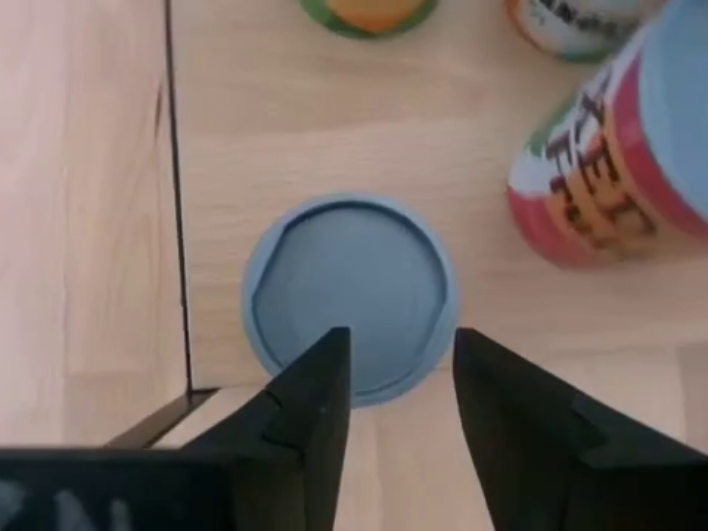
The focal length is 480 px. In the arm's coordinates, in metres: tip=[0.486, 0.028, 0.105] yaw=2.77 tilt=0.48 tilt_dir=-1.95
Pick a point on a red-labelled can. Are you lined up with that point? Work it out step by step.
Red-labelled can: pixel (665, 134)
Where the gripper would land: (387, 341)
Gap right in the picture ≈ 0.055 m
Gap up in the picture ≈ 0.044 m
Picture right, in the arm's axes = (cos(yaw), sin(yaw)) = (cos(2.77), sin(2.77)) = (-0.932, 0.363)
Picture up, in the arm's axes = (-sin(yaw), cos(yaw)) = (-0.363, -0.932)
Move = gap right × picture right + gap up × picture up = 0.055 × (-0.932, 0.363) + 0.044 × (-0.363, -0.932) = (-0.067, -0.021) m
Goal = tip + move = (0.486, 0.028) + (-0.067, -0.021) = (0.419, 0.007) m
Length of the move = √((-0.067)² + (-0.021)²) = 0.070 m
Lined up (within 0.02 m)? 0.070 ≥ 0.02, so no
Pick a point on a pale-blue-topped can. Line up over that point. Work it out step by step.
Pale-blue-topped can: pixel (351, 288)
Where the gripper would land: (387, 341)
Gap right in the picture ≈ -0.011 m
Gap up in the picture ≈ 0.015 m
Picture right, in the arm's axes = (cos(yaw), sin(yaw)) = (cos(2.77), sin(2.77)) = (-0.932, 0.363)
Picture up, in the arm's axes = (-sin(yaw), cos(yaw)) = (-0.363, -0.932)
Move = gap right × picture right + gap up × picture up = -0.011 × (-0.932, 0.363) + 0.015 × (-0.363, -0.932) = (0.005, -0.018) m
Goal = tip + move = (0.486, 0.028) + (0.005, -0.018) = (0.491, 0.010) m
Length of the move = √(0.005² + (-0.018)²) = 0.019 m
Already lined up (within 0.02 m)? 0.019 < 0.02, so yes
